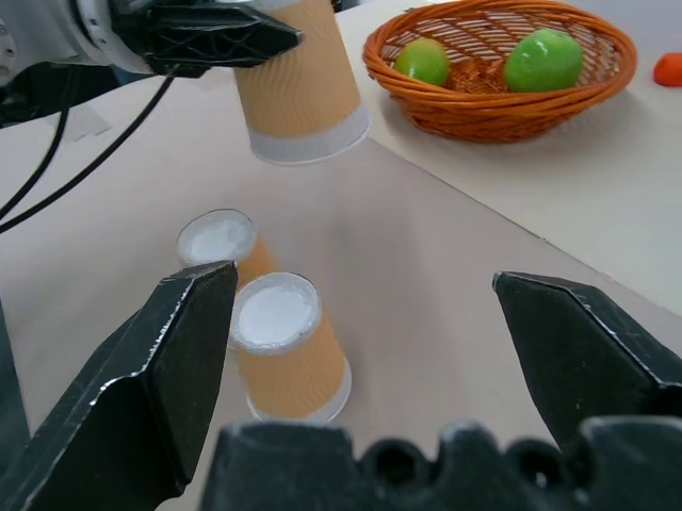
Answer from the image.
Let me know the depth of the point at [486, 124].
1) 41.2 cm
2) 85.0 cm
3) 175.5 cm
1)

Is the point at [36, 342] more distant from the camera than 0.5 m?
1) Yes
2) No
2)

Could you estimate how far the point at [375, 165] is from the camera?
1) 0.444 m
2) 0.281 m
1)

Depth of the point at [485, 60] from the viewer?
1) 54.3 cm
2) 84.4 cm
1)

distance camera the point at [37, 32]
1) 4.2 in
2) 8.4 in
2)

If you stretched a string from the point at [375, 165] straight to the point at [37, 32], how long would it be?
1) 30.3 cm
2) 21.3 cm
1)

